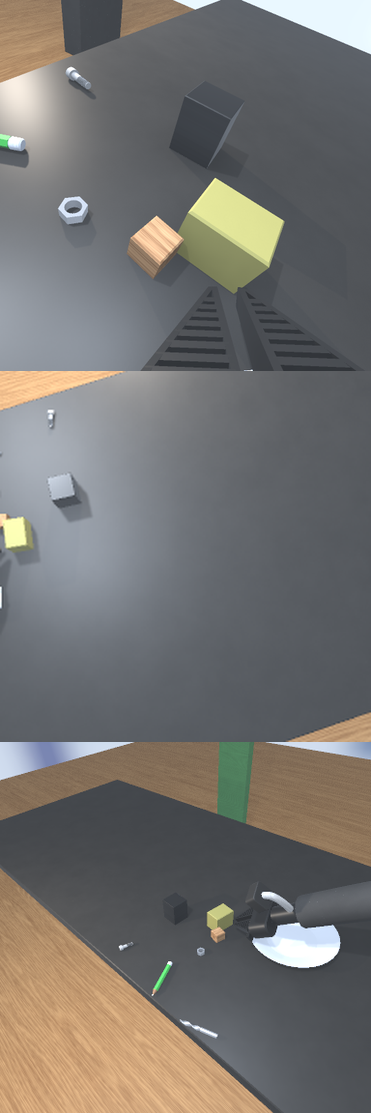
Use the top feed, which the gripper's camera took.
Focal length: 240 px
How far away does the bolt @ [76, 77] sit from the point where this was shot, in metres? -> 0.261 m
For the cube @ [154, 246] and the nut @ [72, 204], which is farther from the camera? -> the nut
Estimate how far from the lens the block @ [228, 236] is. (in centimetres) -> 13.2 cm
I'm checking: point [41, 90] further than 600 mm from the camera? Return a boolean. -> false
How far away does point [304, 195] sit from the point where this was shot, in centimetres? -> 25.2 cm
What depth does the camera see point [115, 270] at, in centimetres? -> 14.9 cm
